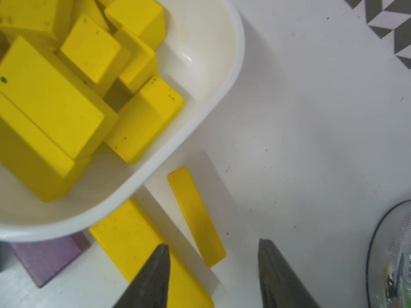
The long flat yellow bar at pixel (130,236) lies at a distance from the thin yellow strip at pixel (195,214) of about 2 inches.
